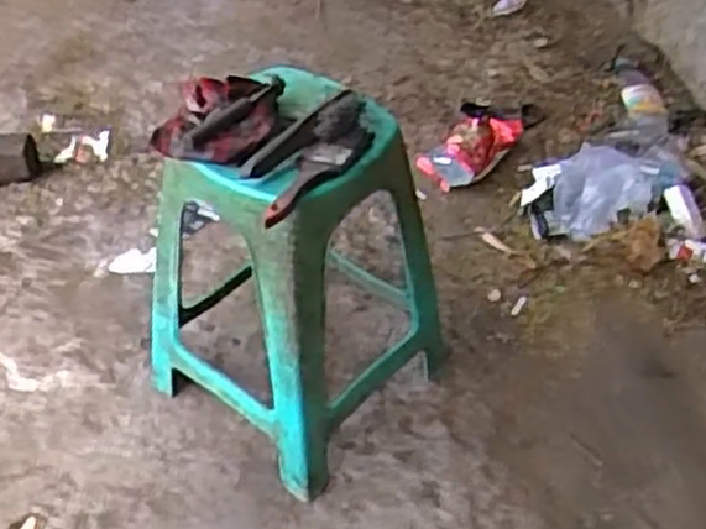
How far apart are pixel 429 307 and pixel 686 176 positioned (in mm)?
647

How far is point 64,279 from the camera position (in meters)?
1.684

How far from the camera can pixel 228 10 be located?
2288mm

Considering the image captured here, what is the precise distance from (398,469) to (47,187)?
0.927 m

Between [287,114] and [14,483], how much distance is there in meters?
0.638

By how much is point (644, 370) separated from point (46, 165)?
1195 mm

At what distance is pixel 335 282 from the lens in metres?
1.618

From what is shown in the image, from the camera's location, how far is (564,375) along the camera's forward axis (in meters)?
1.471

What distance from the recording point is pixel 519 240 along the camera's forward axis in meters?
1.689

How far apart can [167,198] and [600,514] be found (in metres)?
0.724

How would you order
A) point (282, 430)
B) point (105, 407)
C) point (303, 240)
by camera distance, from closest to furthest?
point (303, 240) → point (282, 430) → point (105, 407)

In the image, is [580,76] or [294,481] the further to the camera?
[580,76]

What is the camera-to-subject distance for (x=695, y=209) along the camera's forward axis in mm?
1666

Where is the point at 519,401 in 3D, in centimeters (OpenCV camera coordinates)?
(24.8, 20.3, 144.2)

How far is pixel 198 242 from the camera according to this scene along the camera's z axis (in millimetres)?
1703

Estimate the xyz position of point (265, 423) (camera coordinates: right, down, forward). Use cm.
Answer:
(-11.7, 21.2, 131.0)

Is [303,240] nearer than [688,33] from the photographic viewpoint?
Yes

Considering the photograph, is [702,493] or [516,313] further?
[516,313]

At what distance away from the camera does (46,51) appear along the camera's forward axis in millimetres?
2340

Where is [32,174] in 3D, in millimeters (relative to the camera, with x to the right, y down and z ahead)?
(-633, -177, 1952)

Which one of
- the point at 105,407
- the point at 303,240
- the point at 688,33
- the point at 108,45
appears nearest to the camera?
the point at 303,240

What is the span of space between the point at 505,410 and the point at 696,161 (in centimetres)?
66.1

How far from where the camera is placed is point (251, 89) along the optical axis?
47.56 inches
